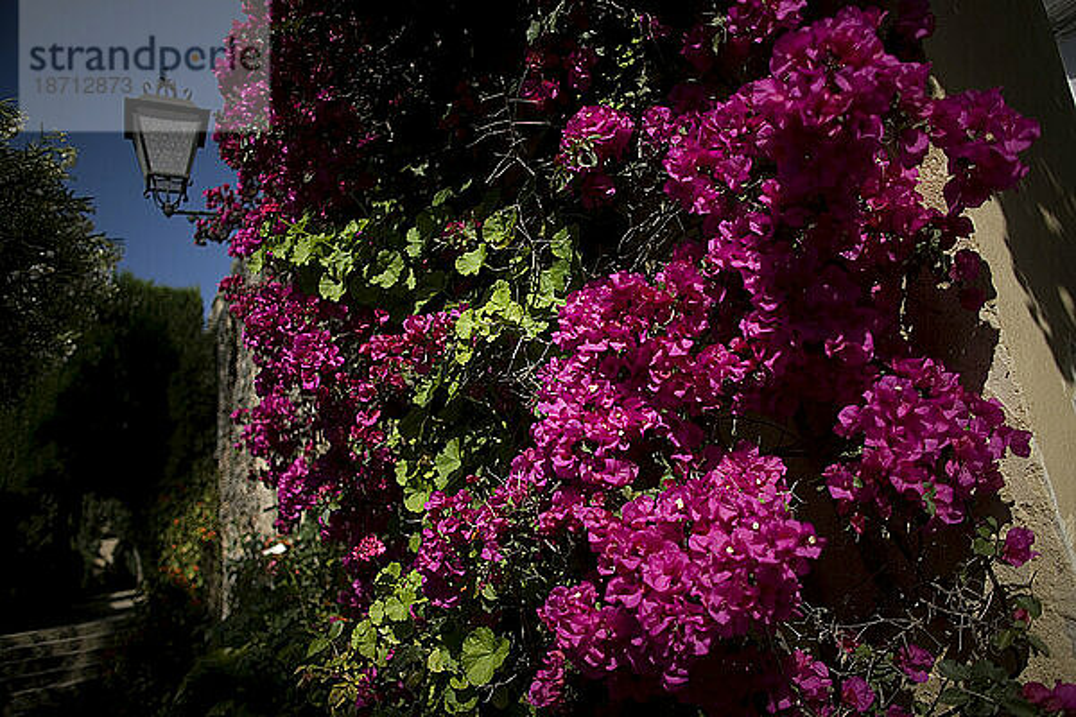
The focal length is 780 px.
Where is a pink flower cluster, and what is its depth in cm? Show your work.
Pixel: (922, 443)
Endpoints: (827, 468), (1030, 434)
Size in pixels = sqrt((1030 - 827)^2 + (468 - 434)^2) = 206 px
Real size ≈ 38.8 cm
Depth = focal length * real size / size in pixels = 780 * 38.8 / 206 = 146.9 cm
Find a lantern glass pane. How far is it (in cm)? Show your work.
Pixel: (167, 144)
Endpoints: (149, 115), (185, 176)
Size in pixels = sqrt((185 - 149)^2 + (176 - 115)^2) = 71 px
Real size ≈ 33.6 cm
Depth = focal length * real size / size in pixels = 780 * 33.6 / 71 = 369.1 cm
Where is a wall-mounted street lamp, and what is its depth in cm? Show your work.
Pixel: (165, 142)
Endpoints: (158, 81), (174, 214)
Size in pixels = sqrt((174 - 158)^2 + (214 - 81)^2) = 134 px
Real size ≈ 63.7 cm
Depth = focal length * real size / size in pixels = 780 * 63.7 / 134 = 370.8 cm
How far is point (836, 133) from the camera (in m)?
1.441
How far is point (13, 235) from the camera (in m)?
4.859
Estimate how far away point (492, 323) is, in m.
1.943
